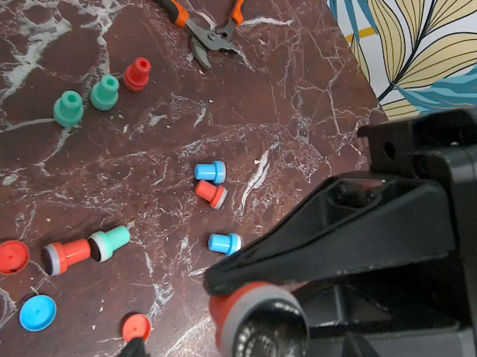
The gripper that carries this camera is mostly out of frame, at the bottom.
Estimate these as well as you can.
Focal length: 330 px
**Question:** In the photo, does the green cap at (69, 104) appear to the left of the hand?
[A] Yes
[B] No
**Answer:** [A] Yes

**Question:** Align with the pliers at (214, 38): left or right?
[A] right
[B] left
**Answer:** [B] left

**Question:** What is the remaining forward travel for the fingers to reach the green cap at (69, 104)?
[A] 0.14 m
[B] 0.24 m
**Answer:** [B] 0.24 m

